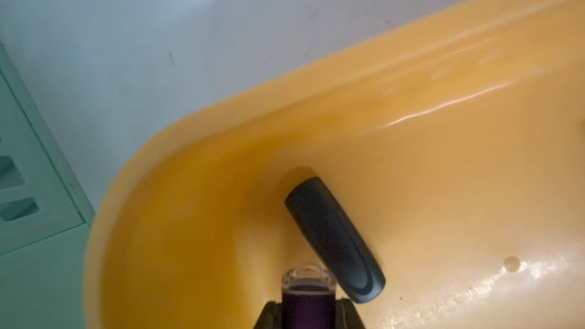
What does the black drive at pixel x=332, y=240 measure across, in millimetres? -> 19 millimetres or so.
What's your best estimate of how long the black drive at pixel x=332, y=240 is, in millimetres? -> It's 53 millimetres long.
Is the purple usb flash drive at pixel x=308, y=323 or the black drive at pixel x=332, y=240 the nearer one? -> Pretty sure it's the purple usb flash drive.
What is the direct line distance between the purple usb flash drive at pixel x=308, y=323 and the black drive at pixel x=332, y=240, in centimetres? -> approx 3.8 centimetres
